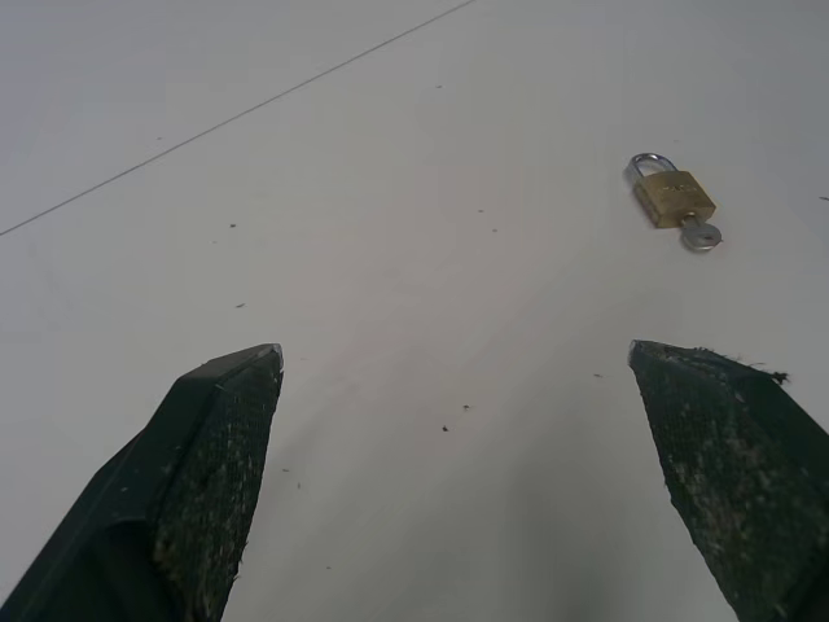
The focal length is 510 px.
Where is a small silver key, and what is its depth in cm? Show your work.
Location: (702, 233)
Edge pixels: (682, 230), (718, 244)
Size in the image = sqrt((718 - 682)^2 + (244 - 230)^2) = 39 px
Physical size: about 1.4 cm
Depth = focal length * physical size / size in the image = 510 * 1.4 / 39 = 18.3 cm
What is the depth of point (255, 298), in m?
0.178
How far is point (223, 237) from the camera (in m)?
0.197
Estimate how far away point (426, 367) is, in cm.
16.0
